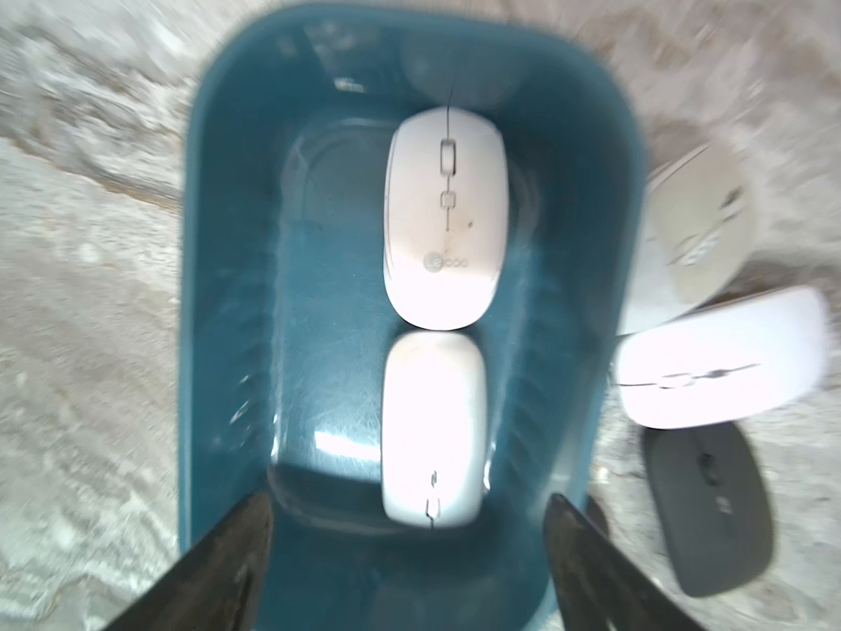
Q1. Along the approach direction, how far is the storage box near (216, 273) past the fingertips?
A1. 7.5 cm.

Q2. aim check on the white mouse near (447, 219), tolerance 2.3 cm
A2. No.

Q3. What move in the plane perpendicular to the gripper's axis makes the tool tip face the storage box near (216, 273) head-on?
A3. Left by 8.1 cm, then up by 3.5 cm.

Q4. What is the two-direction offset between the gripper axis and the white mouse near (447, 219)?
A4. Right by 1.7 cm, then up by 5.1 cm.

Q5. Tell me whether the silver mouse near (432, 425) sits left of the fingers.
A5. No.

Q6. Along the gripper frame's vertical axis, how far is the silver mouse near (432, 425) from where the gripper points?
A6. Down by 4.6 cm.

